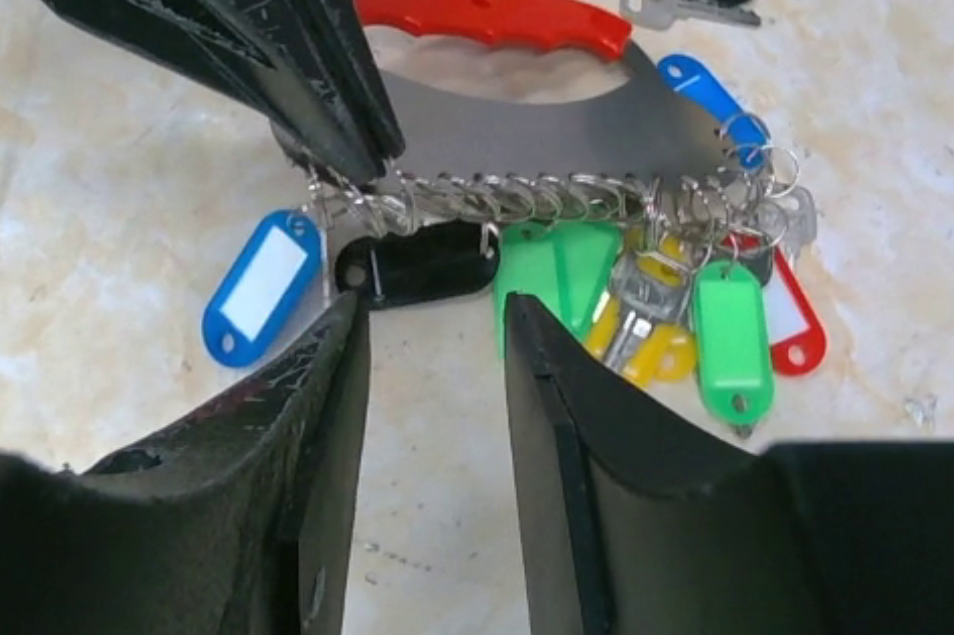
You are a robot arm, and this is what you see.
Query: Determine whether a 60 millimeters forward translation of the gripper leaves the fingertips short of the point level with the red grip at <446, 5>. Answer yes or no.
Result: Yes
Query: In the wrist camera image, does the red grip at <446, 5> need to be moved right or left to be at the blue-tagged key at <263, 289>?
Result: left
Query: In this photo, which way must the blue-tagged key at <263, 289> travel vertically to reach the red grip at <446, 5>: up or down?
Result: up
